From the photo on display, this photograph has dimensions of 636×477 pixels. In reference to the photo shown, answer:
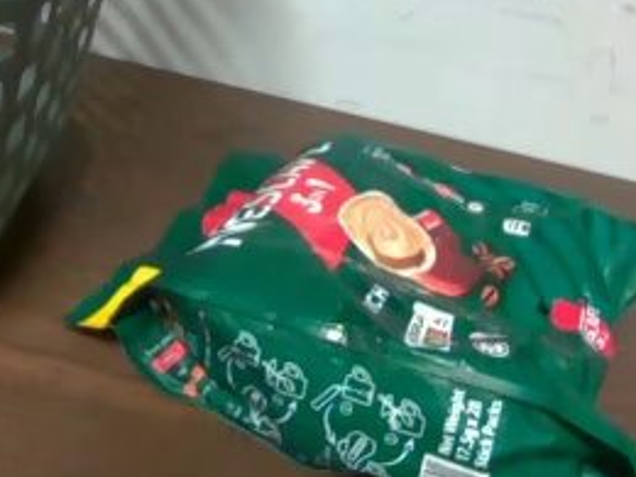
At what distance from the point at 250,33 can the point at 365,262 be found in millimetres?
312

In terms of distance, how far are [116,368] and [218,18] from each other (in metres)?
0.336

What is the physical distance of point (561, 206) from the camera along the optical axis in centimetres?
42.6

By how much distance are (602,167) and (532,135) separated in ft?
0.221

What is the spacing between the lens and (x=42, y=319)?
13.75 inches

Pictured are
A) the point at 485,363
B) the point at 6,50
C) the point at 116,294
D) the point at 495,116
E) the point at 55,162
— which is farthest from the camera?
the point at 495,116

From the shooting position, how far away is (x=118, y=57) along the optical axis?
0.604 meters

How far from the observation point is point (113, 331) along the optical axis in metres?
0.345

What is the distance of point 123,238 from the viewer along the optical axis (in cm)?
41.7

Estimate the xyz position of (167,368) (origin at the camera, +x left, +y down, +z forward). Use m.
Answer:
(0.064, 0.055, 0.335)

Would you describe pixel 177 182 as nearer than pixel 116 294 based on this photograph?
No

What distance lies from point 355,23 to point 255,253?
32.5 cm

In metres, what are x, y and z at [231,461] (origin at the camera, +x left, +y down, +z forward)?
(0.035, 0.088, 0.320)

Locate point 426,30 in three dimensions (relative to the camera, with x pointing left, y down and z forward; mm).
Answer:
(-80, -157, 604)

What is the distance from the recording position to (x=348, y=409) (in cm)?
29.7

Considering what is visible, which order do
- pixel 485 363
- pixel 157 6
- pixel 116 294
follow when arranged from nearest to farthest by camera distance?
pixel 485 363
pixel 116 294
pixel 157 6

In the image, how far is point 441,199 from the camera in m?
0.424

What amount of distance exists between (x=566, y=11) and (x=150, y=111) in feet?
1.029

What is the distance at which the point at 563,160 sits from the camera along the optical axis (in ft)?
2.207

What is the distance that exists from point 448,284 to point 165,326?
12.5 cm

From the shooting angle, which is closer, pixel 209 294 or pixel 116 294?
pixel 209 294

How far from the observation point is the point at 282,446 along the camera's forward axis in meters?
0.326

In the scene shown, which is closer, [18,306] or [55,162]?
[18,306]
